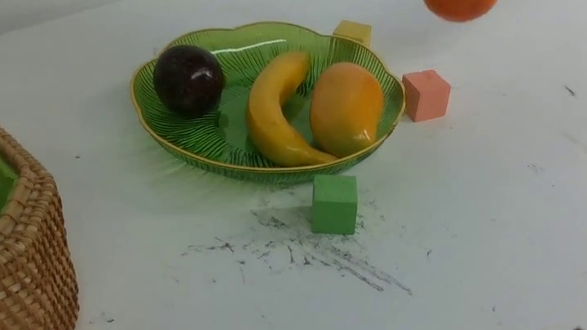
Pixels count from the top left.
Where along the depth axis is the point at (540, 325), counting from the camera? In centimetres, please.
51.1

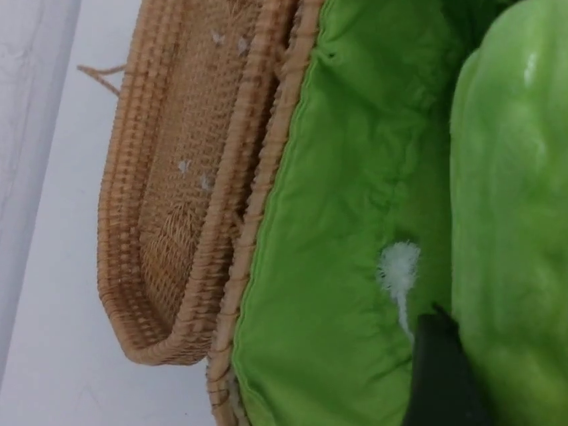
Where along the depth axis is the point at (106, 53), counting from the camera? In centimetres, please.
47.9

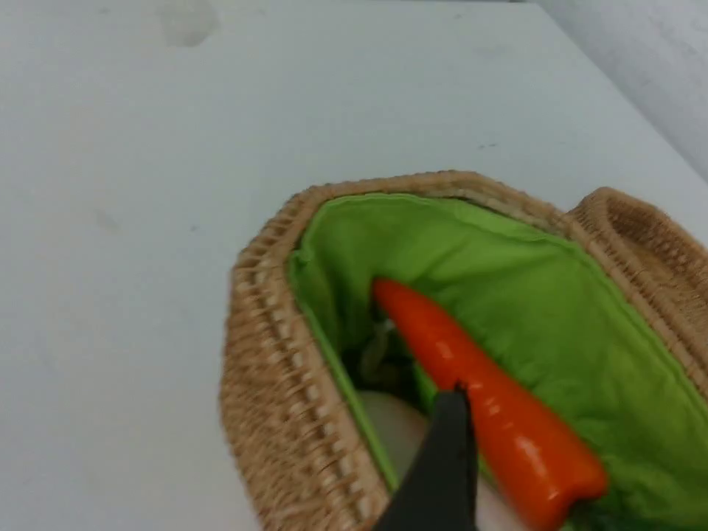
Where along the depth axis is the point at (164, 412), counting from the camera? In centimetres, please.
35.3

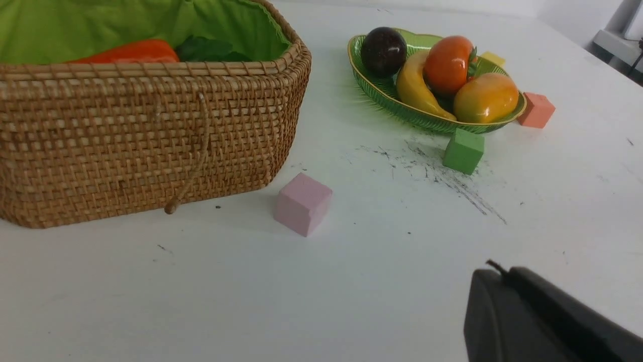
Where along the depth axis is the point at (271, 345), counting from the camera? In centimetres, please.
31.5

